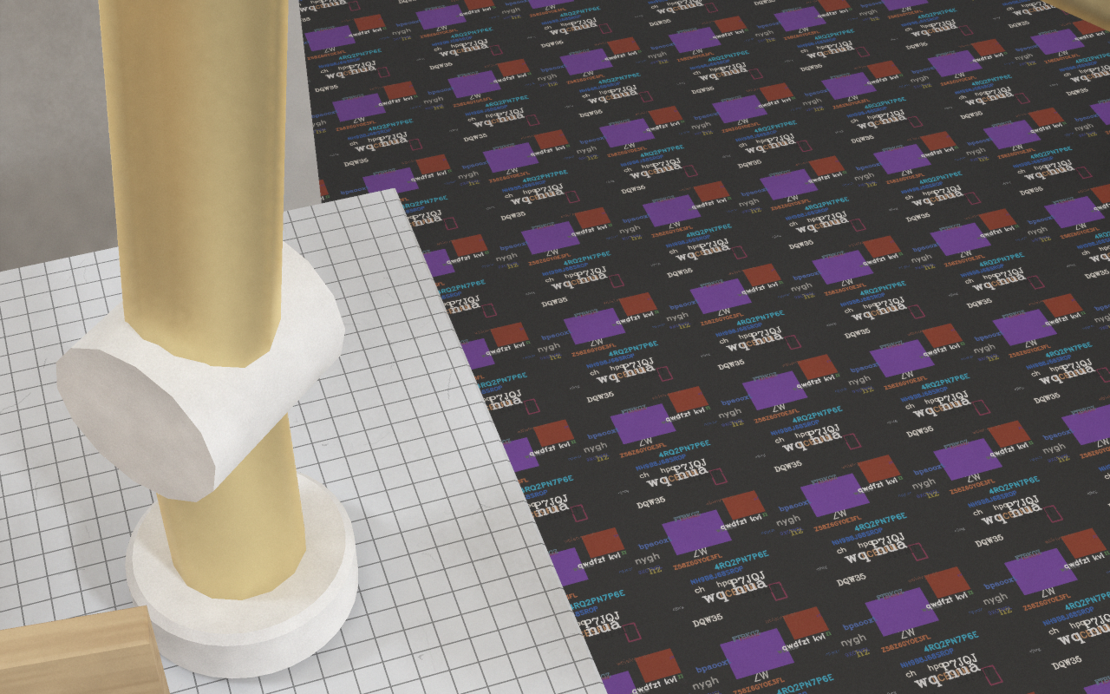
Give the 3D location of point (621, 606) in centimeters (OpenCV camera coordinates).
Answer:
(6.6, 25.7, 175.6)

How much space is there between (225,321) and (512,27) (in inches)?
69.56

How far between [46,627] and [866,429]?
1480 millimetres

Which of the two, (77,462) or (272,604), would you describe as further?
(77,462)

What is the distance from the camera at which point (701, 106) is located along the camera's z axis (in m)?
2.301

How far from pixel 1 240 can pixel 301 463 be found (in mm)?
625

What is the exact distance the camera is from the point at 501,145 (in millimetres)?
2243

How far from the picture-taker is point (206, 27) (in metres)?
0.583

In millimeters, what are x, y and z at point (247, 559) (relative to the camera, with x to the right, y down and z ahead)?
(-142, 98, 819)

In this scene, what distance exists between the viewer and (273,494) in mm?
801

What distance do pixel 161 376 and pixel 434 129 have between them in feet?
5.191

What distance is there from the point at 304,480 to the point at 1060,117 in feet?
5.400

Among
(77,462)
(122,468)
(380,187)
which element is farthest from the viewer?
(380,187)

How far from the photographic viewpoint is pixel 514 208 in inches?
85.05

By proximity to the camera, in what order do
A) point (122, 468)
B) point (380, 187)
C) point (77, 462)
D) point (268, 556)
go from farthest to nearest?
point (380, 187) > point (77, 462) > point (268, 556) > point (122, 468)

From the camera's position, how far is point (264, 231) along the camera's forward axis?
678mm

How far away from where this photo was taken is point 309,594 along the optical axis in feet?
2.758

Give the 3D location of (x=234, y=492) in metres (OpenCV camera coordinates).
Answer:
(-0.141, 0.064, 0.783)

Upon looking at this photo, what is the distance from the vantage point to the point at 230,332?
70.8 cm

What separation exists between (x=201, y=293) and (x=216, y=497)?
13.2cm

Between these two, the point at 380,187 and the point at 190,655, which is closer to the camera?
the point at 190,655

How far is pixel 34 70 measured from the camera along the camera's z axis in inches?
53.35

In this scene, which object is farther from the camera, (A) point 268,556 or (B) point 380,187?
(B) point 380,187
